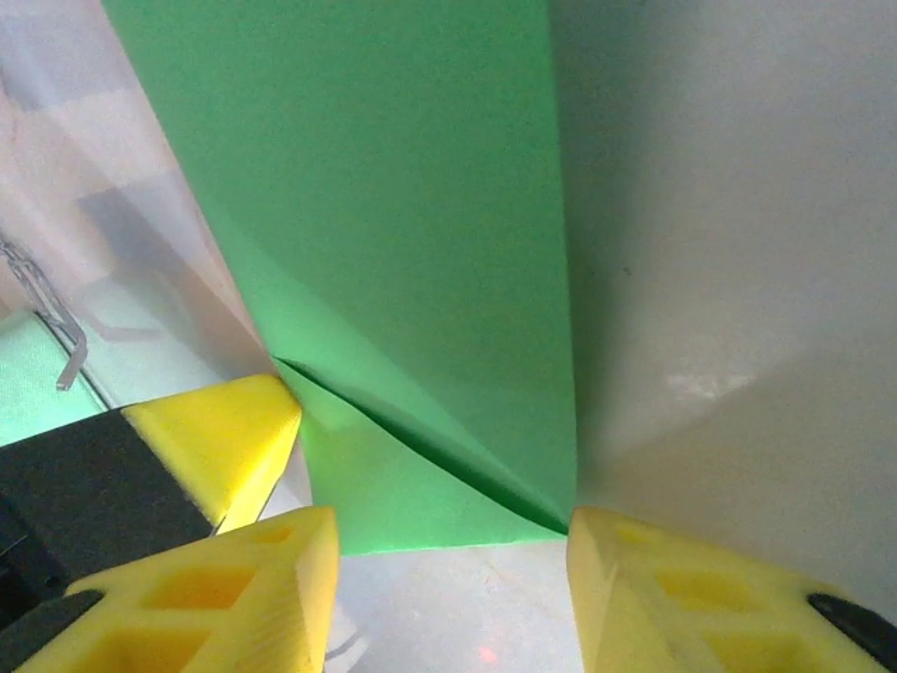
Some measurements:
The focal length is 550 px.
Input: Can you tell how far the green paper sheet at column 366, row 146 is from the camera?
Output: 3.3 in.
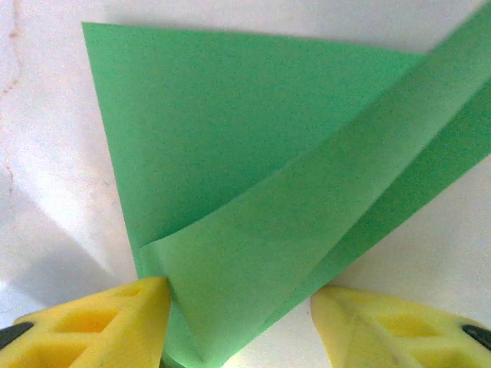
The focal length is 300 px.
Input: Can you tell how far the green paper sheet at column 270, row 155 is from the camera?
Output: 2.7 in.
